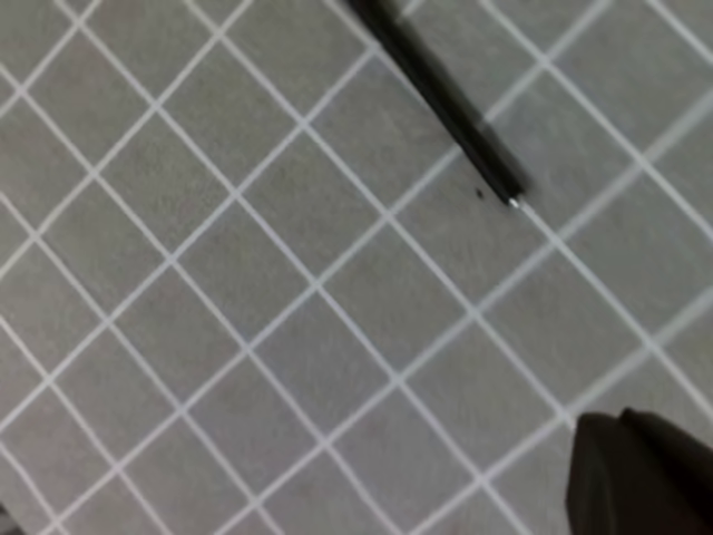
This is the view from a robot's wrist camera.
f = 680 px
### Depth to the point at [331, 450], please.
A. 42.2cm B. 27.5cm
B. 27.5cm

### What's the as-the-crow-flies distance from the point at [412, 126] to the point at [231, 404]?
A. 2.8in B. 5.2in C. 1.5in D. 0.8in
B. 5.2in

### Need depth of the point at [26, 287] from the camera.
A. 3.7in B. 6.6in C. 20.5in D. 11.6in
D. 11.6in

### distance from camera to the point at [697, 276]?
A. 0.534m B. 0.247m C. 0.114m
B. 0.247m

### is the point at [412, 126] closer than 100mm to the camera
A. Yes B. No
B. No

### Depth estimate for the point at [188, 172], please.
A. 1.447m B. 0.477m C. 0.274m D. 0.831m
C. 0.274m

